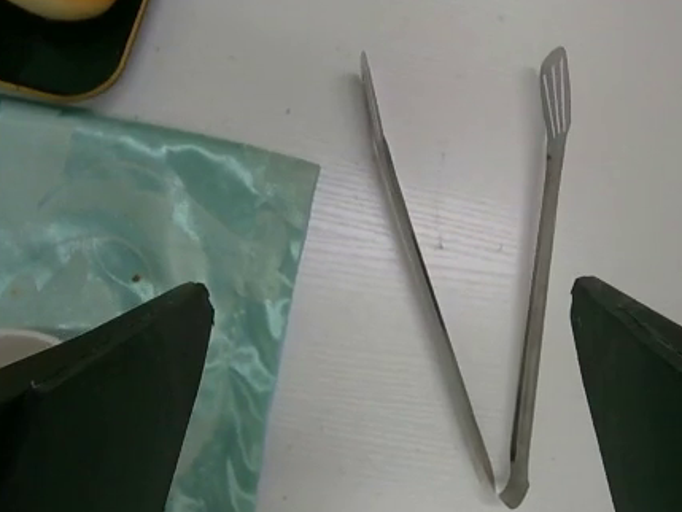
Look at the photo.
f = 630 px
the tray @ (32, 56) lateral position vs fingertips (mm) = left: 206
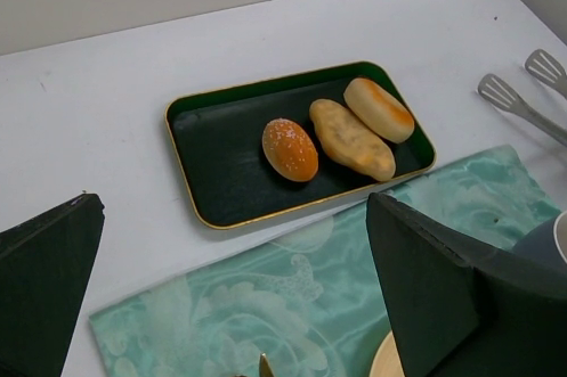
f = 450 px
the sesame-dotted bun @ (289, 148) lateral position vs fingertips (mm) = right: 53
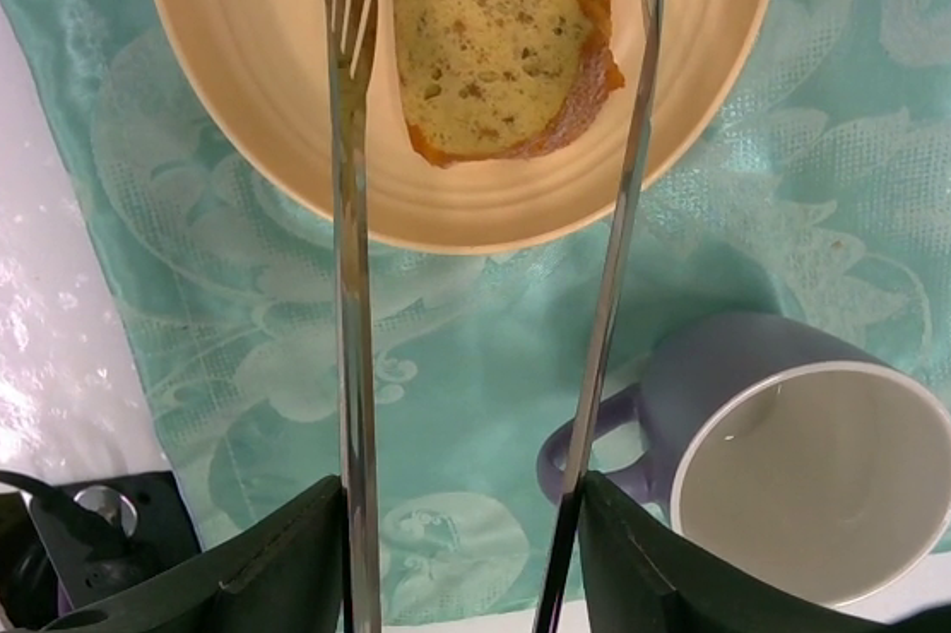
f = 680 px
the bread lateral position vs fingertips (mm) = right: 13
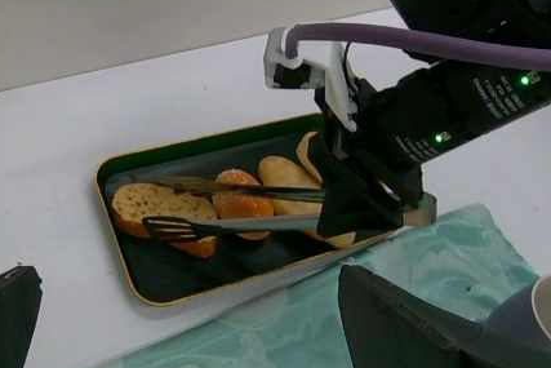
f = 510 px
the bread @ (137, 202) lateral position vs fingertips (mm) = left: 62
